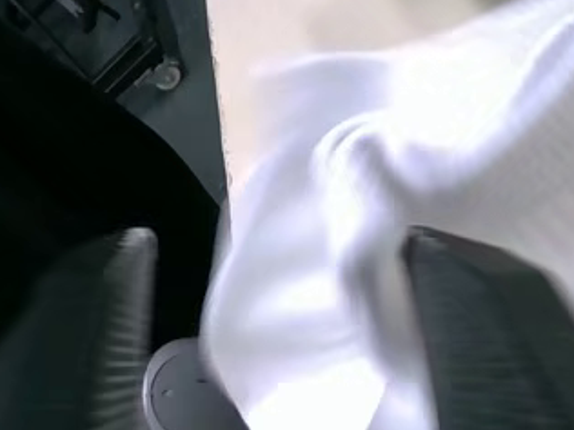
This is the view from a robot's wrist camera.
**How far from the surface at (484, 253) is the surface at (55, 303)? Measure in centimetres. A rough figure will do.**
5

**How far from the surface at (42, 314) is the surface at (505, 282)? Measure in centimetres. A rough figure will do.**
5

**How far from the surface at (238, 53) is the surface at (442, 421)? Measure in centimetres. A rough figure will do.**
21

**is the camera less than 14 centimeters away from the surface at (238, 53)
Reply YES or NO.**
NO.

